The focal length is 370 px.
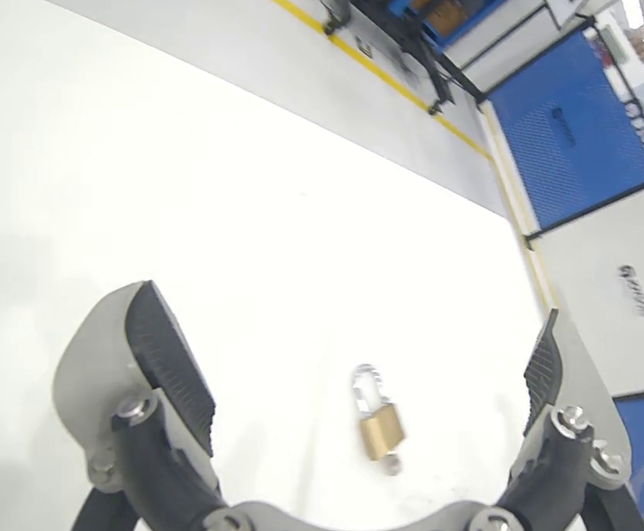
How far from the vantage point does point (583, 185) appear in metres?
2.65

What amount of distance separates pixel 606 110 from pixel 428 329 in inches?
125.49

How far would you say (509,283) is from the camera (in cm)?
62.7

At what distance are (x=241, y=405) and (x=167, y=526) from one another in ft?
0.60

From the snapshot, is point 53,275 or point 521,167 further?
point 521,167

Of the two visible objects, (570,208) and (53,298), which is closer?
(53,298)

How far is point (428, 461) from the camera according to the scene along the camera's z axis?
1.094ft

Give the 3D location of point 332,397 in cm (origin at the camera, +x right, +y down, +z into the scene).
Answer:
(0.8, 10.5, 29.0)

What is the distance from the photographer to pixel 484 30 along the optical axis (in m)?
2.78

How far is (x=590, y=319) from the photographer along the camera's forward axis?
2541mm

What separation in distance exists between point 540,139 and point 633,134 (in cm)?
67.2

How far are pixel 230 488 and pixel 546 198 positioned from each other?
331.7 cm

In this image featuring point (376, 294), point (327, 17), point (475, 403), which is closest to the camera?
point (376, 294)

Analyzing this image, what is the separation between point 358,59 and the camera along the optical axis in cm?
219.1

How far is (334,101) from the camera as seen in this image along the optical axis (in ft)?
6.10

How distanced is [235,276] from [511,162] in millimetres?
3405

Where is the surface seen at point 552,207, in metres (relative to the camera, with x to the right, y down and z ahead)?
(1.865, -0.483, 2.825)

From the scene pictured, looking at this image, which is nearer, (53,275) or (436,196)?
(53,275)

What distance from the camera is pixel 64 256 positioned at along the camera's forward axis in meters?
0.21

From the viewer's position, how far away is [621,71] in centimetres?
250.4

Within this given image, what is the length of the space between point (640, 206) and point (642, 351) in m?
1.04

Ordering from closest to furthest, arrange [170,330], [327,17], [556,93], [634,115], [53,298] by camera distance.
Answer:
[170,330] < [53,298] < [327,17] < [634,115] < [556,93]

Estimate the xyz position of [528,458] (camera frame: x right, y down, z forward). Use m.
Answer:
(0.043, 0.041, 0.070)
